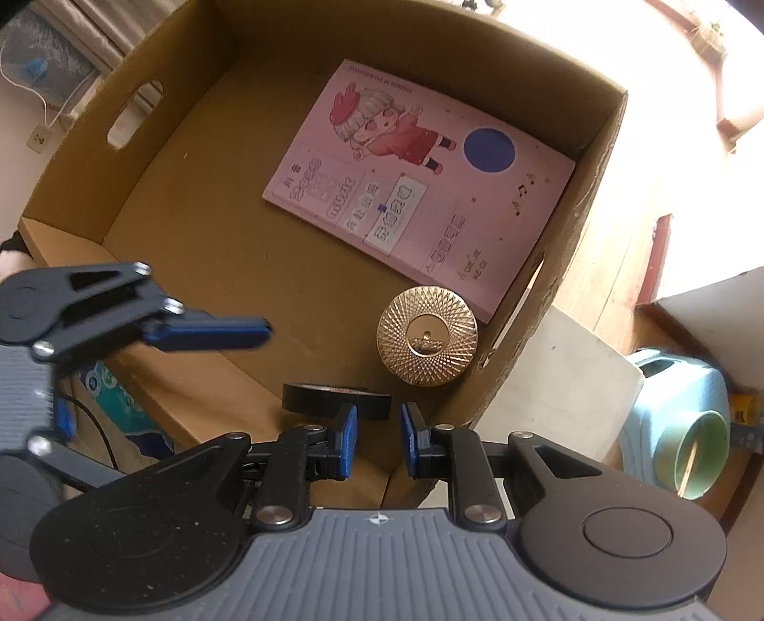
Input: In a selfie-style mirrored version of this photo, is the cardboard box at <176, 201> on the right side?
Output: yes
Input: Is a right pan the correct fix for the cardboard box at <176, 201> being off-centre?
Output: no
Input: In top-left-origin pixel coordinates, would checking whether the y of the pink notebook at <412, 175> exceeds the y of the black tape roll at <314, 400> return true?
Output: no
